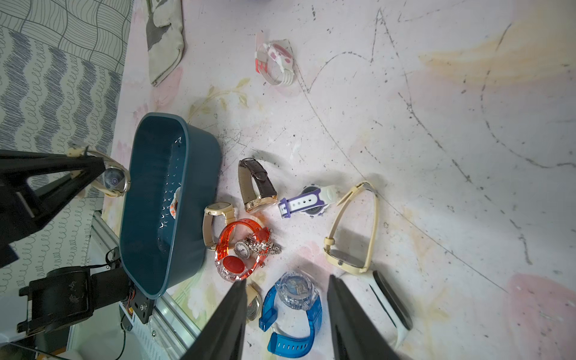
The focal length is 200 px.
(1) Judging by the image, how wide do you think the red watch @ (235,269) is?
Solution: 64 mm
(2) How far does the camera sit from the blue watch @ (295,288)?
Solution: 206 mm
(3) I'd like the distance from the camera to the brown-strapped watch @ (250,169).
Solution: 242 mm
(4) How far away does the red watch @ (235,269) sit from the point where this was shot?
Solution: 252 mm
